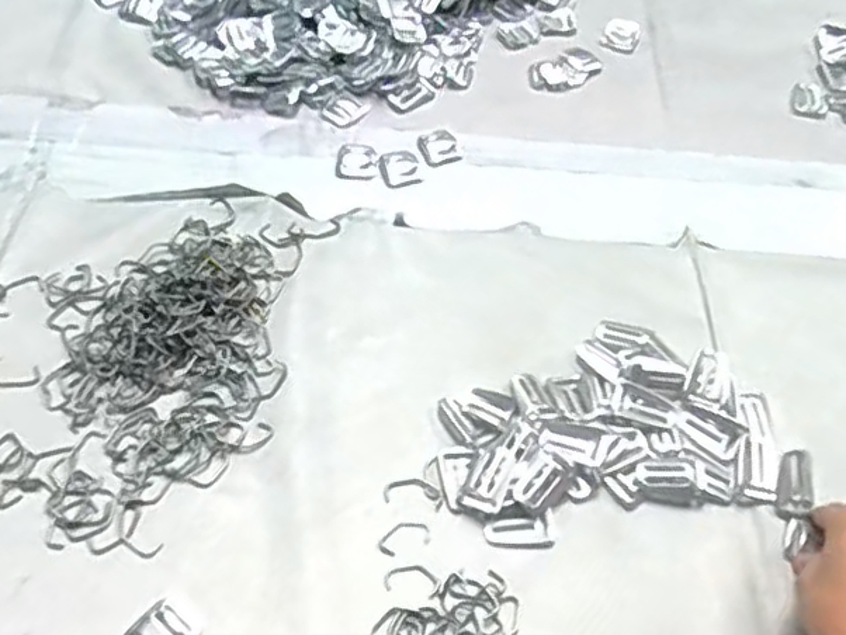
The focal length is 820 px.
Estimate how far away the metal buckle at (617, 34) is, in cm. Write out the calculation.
Edge pixels: (599, 37), (640, 37)
Real span ≈ 3.8 cm
Apparent span = 640 − 599 = 41 px
Distance = focal length × real span ÷ apparent span = 820 × 3.8 ÷ 41 = 76.0 cm
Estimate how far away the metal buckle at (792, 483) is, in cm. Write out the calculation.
Edge pixels: (794, 449), (794, 515)
Real span ≈ 4.0 cm
Apparent span = 515 − 449 = 66 px
Distance = focal length × real span ÷ apparent span = 820 × 4.0 ÷ 66 = 49.7 cm
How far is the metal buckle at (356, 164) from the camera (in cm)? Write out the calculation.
Edge pixels: (335, 164), (376, 164)
Real span ≈ 3.3 cm
Apparent span = 376 − 335 = 41 px
Distance = focal length × real span ÷ apparent span = 820 × 3.3 ÷ 41 = 66.0 cm
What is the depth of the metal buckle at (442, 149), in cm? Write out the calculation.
Edge pixels: (419, 151), (457, 139)
Real span ≈ 3.3 cm
Apparent span = √((457 − 419)² + (151 − 139)²) = 40 px
Distance = focal length × real span ÷ apparent span = 820 × 3.3 ÷ 40 = 67.7 cm
